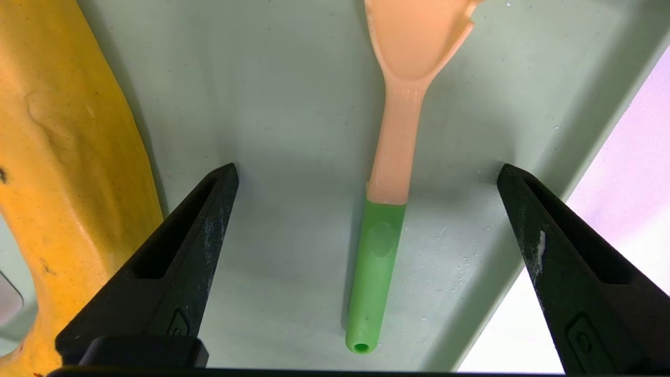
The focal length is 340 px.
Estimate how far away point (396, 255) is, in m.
0.14
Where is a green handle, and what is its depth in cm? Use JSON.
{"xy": [382, 216], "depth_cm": 11.8}
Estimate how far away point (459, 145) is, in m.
0.12
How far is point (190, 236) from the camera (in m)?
0.08
